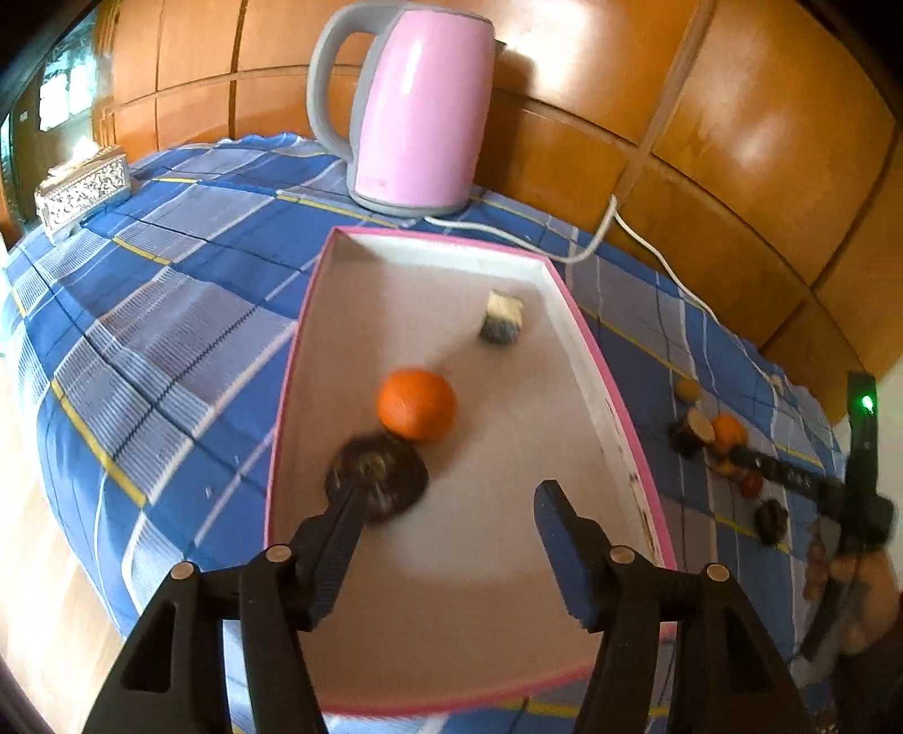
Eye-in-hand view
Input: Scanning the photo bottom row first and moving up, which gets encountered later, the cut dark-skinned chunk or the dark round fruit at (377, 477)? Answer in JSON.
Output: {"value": "the cut dark-skinned chunk"}
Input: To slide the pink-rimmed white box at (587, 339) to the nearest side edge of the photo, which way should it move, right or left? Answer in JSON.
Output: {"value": "right"}
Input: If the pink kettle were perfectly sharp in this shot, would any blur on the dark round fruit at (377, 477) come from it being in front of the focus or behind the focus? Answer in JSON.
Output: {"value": "in front of the focus"}
